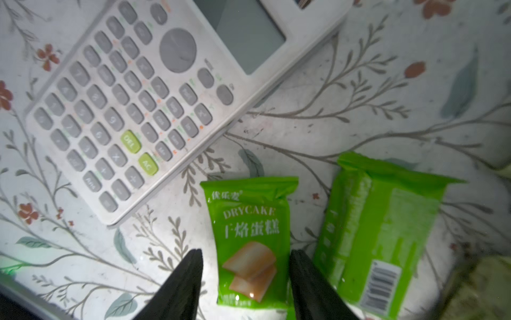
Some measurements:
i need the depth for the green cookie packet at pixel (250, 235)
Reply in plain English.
Its depth is about 3.6 inches.
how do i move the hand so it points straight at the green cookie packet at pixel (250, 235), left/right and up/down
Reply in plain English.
0.0 inches to the right and 0.5 inches up in the gripper frame.
